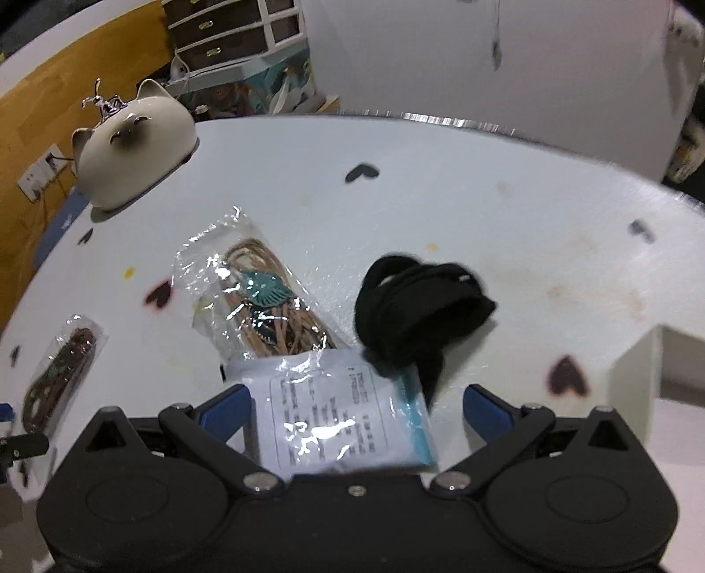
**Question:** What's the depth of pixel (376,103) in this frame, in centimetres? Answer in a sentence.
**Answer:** The camera is 89.3 centimeters from pixel (376,103).

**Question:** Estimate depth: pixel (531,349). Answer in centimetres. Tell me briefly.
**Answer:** Approximately 17.0 centimeters.

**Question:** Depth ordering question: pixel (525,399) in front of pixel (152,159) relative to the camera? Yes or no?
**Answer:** Yes

